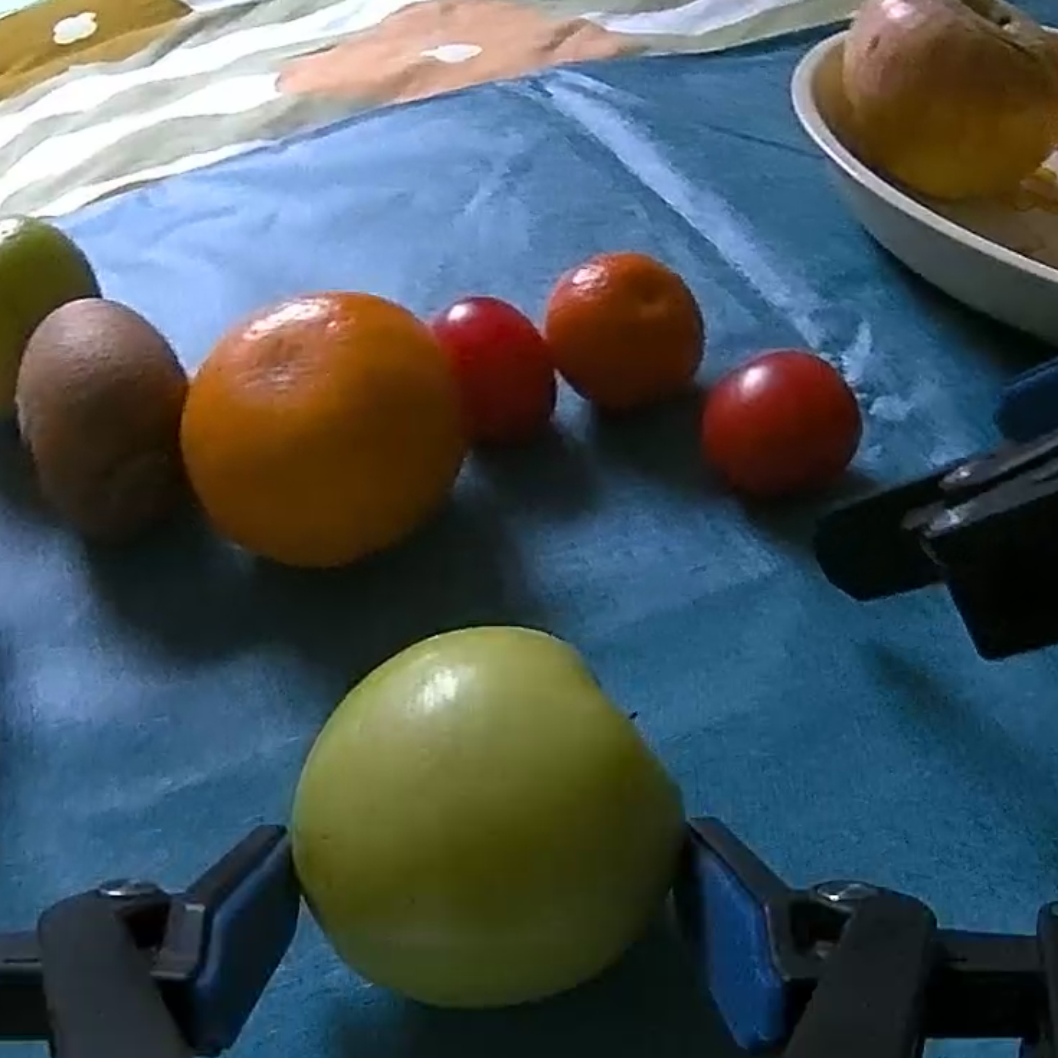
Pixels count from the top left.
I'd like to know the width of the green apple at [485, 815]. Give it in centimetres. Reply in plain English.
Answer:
The estimated width of the green apple at [485, 815] is 4.9cm.
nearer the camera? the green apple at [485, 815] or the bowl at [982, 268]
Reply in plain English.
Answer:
The green apple at [485, 815] and the bowl at [982, 268] differ in depth, and the closer of them is the green apple.
